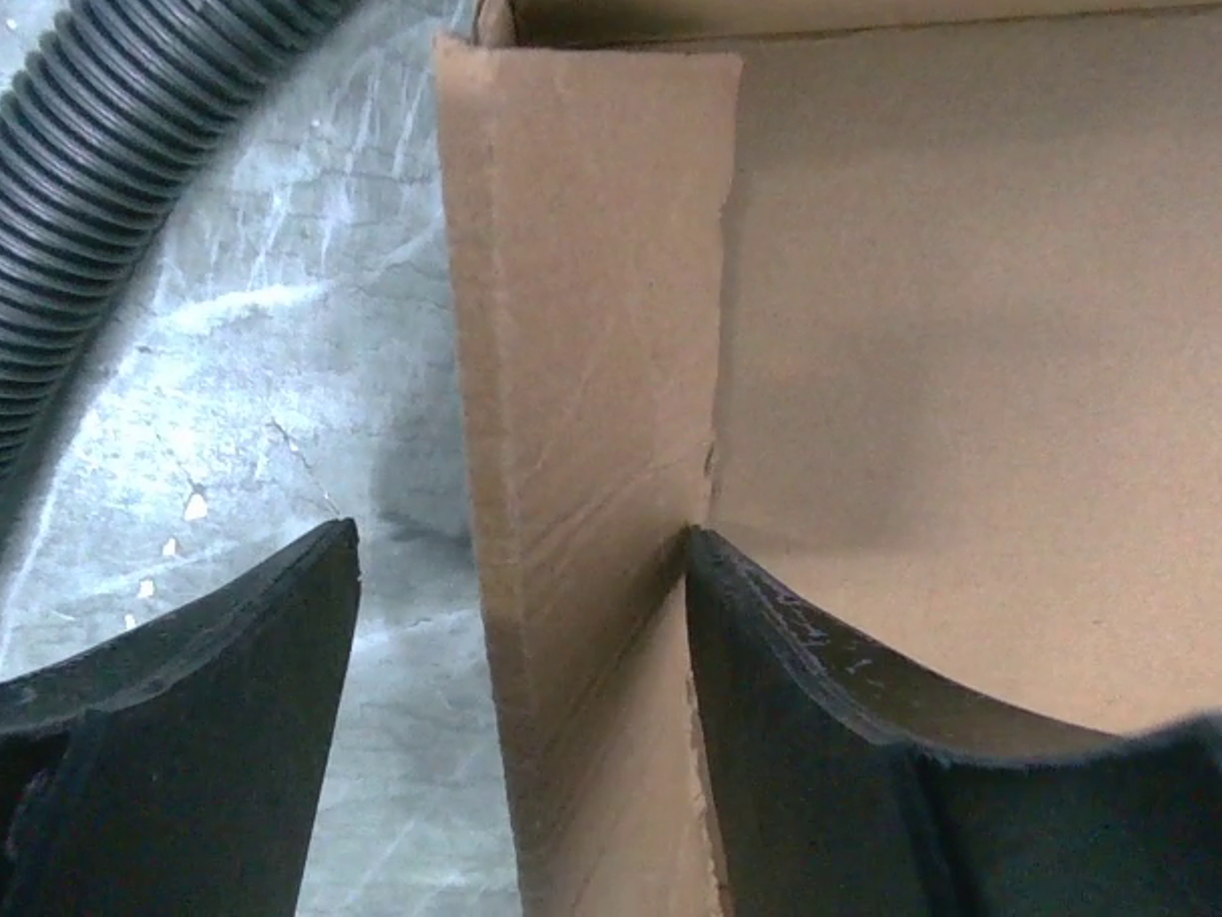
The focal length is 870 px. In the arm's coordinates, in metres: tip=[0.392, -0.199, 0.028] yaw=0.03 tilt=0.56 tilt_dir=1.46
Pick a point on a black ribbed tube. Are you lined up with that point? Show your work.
Black ribbed tube: pixel (187, 23)
Where the gripper would land: (521, 541)
Gap right in the image ≈ -0.043 m
Gap up in the image ≈ 0.078 m
Image right, in the arm's axes = (cos(yaw), sin(yaw)) = (cos(0.03), sin(0.03)) = (1.000, 0.030)
Image up, in the arm's axes = (-sin(yaw), cos(yaw)) = (-0.030, 1.000)
Move = gap right * image right + gap up * image up = -0.043 * (1.000, 0.030) + 0.078 * (-0.030, 1.000) = (-0.045, 0.077) m
Target = tip + move = (0.392, -0.199) + (-0.045, 0.077) = (0.347, -0.122) m
Distance to move = sqrt((-0.045)^2 + 0.077^2) = 0.089 m
Lined up (within 0.02 m)? 0.089 >= 0.02, so no
